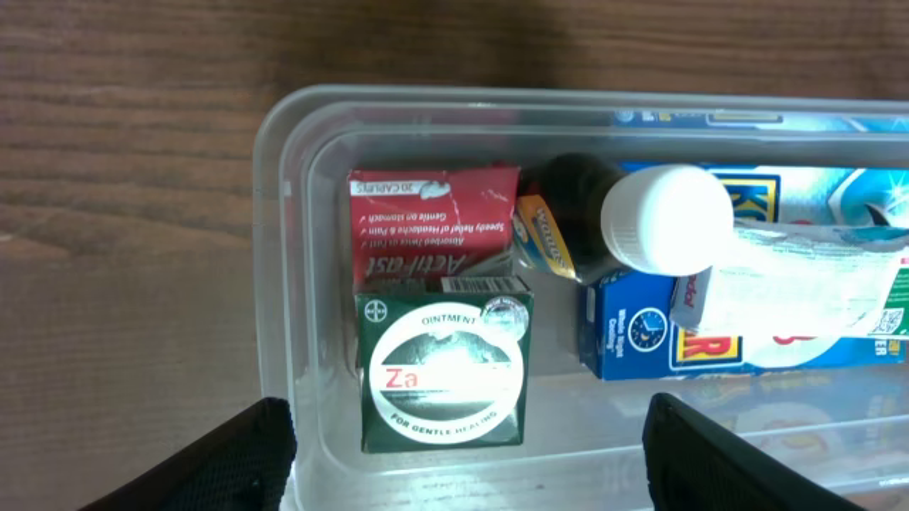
Check whether the width of the small green box is under 0.025 m. Reply YES or NO.
NO
How distant is the small green box seen at [446, 325] from the white cap seen at [668, 219]? Give it in m.
roughly 0.081 m
How far away does the small green box sit from the point where this was shot? Give it in m.
roughly 0.164 m
Could you estimate how far the white cap is from the camera? Give it in m.
roughly 0.121 m
